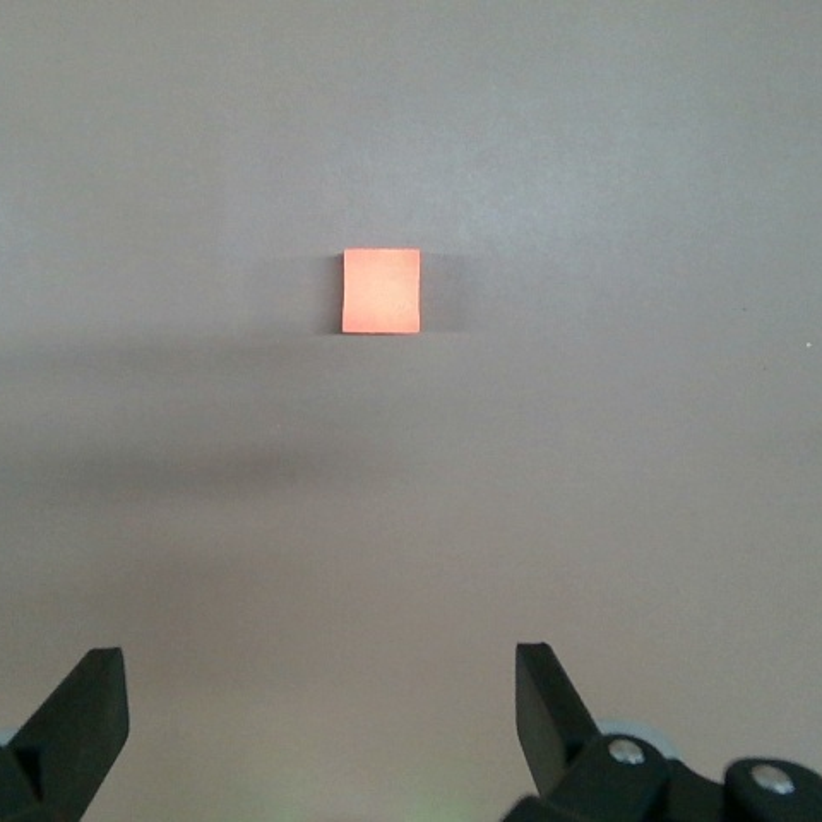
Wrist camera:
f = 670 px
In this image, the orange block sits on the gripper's right.
